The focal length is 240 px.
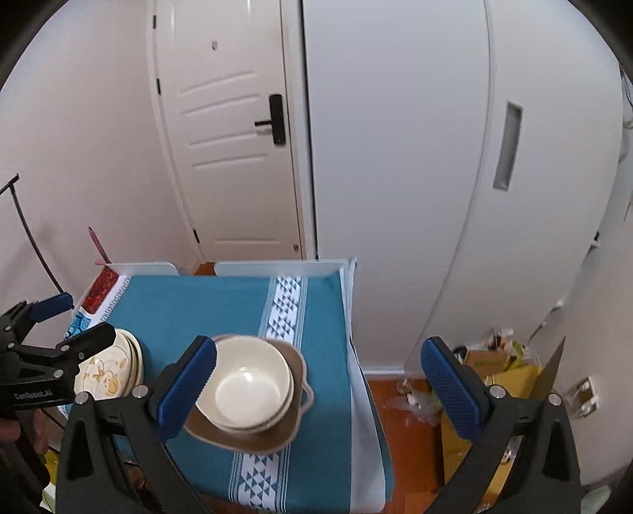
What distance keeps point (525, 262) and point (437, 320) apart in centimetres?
33.8

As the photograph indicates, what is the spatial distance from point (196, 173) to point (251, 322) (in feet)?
4.016

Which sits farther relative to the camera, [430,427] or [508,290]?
[430,427]

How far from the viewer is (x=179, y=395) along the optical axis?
6.7 cm

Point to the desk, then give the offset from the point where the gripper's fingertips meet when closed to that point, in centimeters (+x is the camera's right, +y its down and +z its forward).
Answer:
[316, 356], offset (-0.2, 8.7, 19.2)

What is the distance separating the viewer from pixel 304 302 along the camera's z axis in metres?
0.397

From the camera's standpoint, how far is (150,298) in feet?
1.341

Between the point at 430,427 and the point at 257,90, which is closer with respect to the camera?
the point at 430,427

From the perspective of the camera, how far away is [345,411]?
25.6 centimetres

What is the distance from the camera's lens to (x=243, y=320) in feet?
1.239

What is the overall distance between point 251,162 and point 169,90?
68.4 cm

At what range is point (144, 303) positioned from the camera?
1.311 ft

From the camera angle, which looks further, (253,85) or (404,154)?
(253,85)

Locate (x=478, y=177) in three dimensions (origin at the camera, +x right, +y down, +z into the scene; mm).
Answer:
(344, -192, 409)

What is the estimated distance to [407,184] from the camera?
46.1 centimetres

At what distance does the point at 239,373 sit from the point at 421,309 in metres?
0.581

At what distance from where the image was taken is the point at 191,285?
0.437 meters

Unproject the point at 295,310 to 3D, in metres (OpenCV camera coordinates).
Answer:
(-0.035, 0.069, 0.386)
